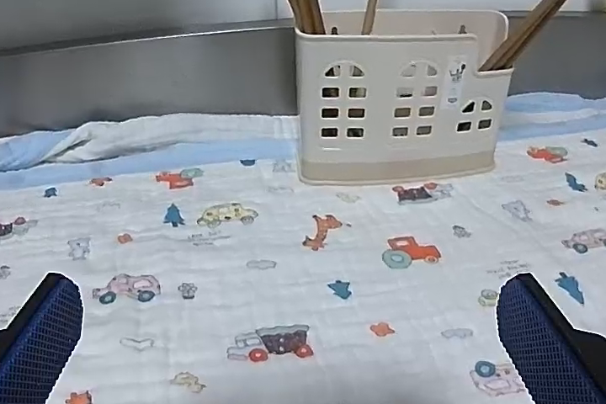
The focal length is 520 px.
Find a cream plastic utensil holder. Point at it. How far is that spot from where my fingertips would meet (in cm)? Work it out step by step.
Where the fingertips would meet: pixel (287, 267), depth ≈ 13.1 cm
Cream plastic utensil holder: pixel (393, 106), depth ≈ 43.3 cm
Forward = object depth − fingertip depth = 43.3 − 13.1 = 30.2 cm
Right of the fingertips ≈ 8.9 cm
Down from the fingertips ≈ -5.6 cm
Straight-line distance = √(forward² + right² + down²) = √(30.2² + 8.9² + (-5.6)²) = 32.0 cm
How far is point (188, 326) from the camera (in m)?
0.328
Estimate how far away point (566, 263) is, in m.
0.362
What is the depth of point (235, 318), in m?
0.335
